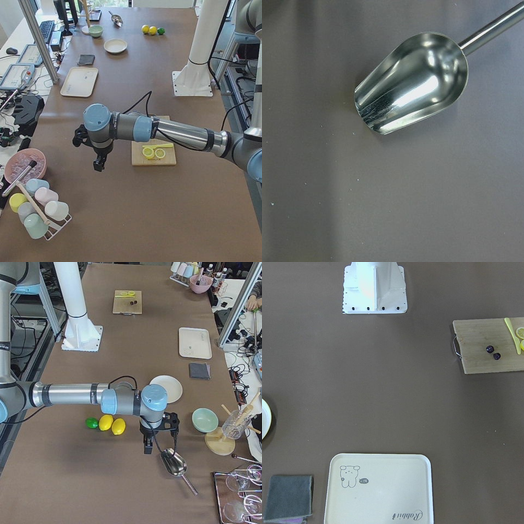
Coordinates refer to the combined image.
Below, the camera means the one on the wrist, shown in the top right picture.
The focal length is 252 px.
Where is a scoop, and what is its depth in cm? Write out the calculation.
Position in the image: (413, 81)
Edge pixels: (425, 32), (464, 87)
Apparent size = sqrt((464 - 425)^2 + (87 - 32)^2) = 67 px
Physical size: about 8.1 cm
Depth = focal length * physical size / apparent size = 252 * 8.1 / 67 = 30.5 cm
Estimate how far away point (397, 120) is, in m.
0.325
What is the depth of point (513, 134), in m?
0.352
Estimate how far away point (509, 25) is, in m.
0.299
